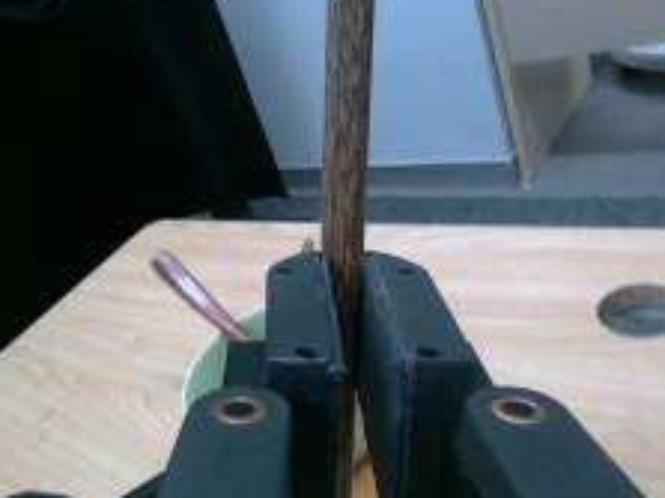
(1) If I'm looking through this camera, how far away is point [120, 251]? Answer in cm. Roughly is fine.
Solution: Roughly 73 cm
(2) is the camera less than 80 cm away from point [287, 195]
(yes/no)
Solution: No
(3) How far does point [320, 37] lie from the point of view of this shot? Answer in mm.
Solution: Roughly 1726 mm
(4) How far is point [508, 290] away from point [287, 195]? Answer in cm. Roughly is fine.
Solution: Roughly 146 cm
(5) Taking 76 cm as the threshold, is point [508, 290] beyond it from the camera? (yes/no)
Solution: No
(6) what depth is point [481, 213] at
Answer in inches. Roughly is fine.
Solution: Roughly 65 in
